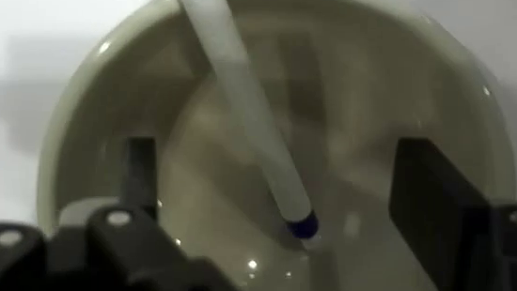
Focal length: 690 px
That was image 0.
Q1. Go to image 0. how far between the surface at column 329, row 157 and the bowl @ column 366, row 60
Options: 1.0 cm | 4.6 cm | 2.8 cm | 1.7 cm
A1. 4.6 cm

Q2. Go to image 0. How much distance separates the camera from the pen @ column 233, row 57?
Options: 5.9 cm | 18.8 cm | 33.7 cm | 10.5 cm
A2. 18.8 cm

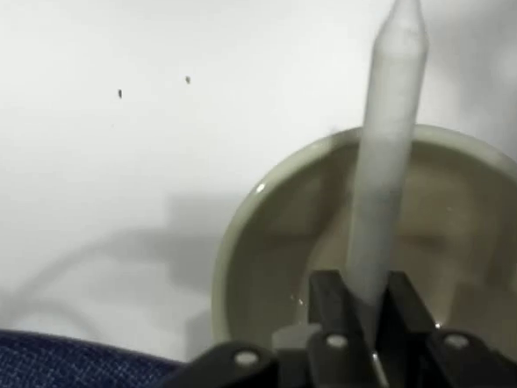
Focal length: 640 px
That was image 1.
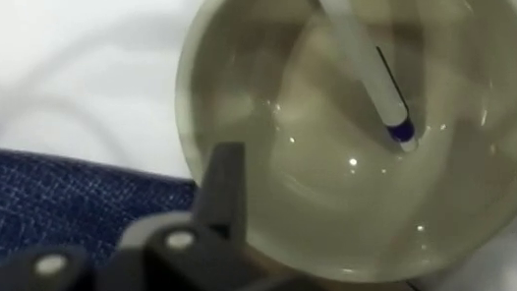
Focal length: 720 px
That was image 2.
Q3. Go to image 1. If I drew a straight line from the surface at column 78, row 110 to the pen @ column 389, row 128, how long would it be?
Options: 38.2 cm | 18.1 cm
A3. 18.1 cm

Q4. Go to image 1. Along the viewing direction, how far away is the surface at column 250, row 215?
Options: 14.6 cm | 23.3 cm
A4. 23.3 cm

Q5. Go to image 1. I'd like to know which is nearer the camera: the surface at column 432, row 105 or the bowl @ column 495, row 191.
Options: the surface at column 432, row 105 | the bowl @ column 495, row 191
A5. the bowl @ column 495, row 191

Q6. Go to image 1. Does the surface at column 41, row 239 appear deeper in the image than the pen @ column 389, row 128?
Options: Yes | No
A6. Yes

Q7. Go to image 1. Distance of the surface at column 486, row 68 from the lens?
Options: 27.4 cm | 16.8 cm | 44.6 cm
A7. 27.4 cm

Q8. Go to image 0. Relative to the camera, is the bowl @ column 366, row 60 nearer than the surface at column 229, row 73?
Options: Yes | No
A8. No

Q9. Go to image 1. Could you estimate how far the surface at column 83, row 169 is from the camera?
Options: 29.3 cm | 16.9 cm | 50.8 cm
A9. 29.3 cm

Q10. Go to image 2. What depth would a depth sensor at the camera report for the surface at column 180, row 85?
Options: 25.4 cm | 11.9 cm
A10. 25.4 cm

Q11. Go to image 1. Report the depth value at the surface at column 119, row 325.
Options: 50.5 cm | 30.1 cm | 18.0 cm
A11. 30.1 cm

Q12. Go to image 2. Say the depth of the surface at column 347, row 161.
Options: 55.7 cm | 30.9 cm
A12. 30.9 cm

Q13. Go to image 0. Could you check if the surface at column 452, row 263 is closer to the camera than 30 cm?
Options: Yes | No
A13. Yes

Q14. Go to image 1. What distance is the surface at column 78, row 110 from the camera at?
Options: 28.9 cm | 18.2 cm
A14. 28.9 cm

